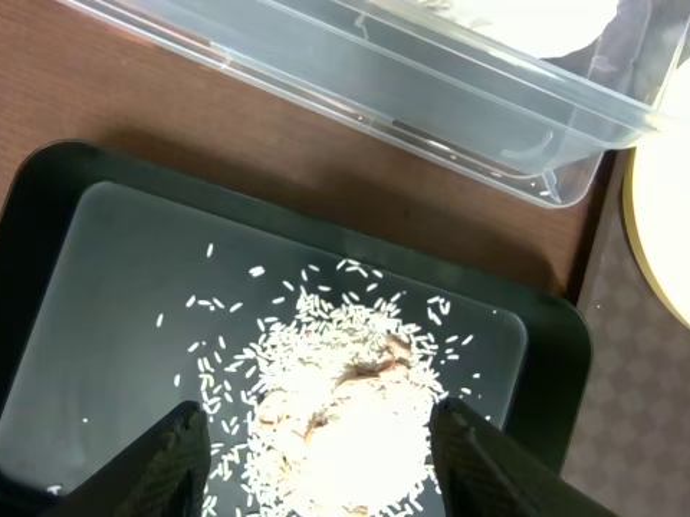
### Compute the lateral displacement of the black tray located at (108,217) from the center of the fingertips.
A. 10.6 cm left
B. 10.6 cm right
A. 10.6 cm left

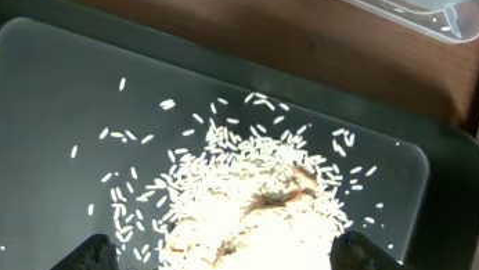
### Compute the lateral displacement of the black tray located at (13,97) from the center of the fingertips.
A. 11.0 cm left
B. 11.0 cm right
A. 11.0 cm left

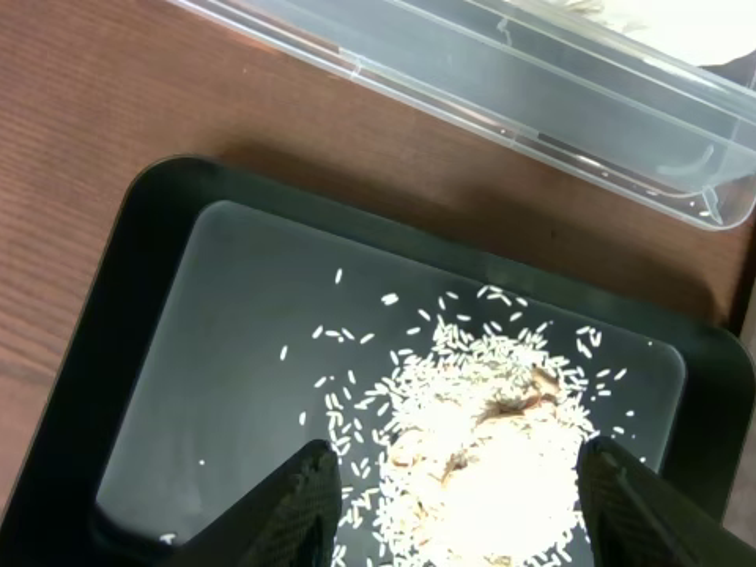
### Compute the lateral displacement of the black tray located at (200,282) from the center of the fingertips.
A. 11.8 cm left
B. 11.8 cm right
A. 11.8 cm left

